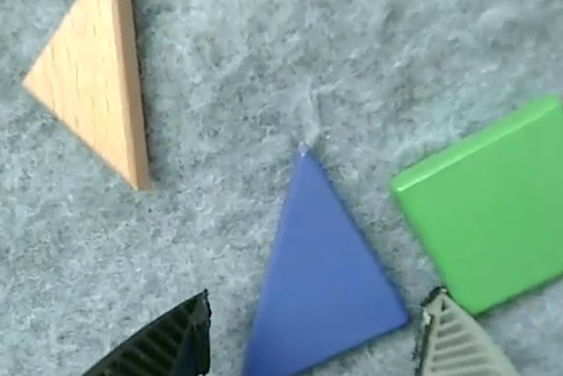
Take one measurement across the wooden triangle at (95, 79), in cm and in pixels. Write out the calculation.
Actual span ≈ 2.4 cm
Opposite edges: (24, 86), (138, 75)
Apparent span = √((138 − 24)² + (86 − 75)²) = 115 px
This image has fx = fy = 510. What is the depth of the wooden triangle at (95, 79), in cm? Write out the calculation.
Distance from the camera = focal length × actual span ÷ apparent span = 510 × 2.4 ÷ 115 = 10.6 cm
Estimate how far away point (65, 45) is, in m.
0.10
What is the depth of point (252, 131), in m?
0.11
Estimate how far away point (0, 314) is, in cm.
13.8
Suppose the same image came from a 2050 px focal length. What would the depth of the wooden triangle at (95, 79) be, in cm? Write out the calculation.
Distance from the camera = focal length × actual span ÷ apparent span = 2050 × 2.4 ÷ 115 = 42.8 cm
